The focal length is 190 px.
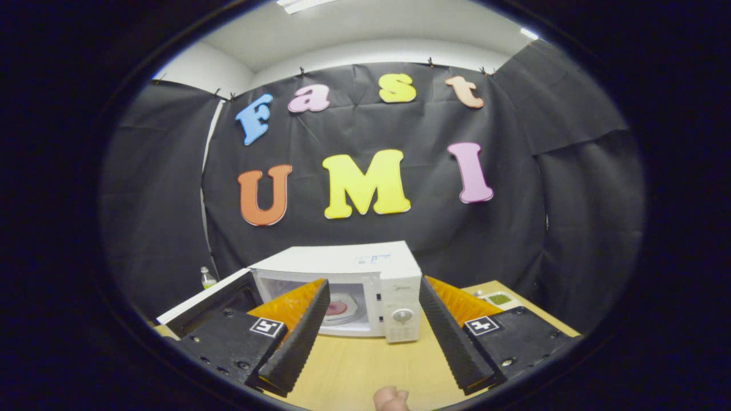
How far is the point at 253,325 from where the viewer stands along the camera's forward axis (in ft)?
0.202

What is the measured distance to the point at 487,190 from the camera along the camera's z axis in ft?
2.217

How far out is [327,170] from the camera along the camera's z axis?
755mm

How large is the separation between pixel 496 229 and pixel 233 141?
1.456 metres

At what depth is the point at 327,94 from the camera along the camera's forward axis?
75.1 cm

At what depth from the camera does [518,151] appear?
26.51 inches

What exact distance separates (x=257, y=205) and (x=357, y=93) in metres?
0.788

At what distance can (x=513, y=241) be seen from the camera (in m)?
0.667

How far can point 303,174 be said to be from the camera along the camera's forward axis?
76.2 centimetres

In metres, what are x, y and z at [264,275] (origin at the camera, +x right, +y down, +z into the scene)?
(-0.244, 0.178, 0.368)

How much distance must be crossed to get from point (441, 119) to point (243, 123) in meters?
1.066

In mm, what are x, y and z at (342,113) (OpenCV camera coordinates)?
(-113, -507, 745)

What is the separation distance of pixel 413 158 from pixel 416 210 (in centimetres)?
24.3

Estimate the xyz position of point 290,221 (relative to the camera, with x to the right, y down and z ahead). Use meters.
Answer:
(-0.333, 0.056, 0.758)

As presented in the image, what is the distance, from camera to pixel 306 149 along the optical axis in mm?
760

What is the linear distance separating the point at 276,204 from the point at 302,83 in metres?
0.785

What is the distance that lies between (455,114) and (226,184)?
1.237 meters

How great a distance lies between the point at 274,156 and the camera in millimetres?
775
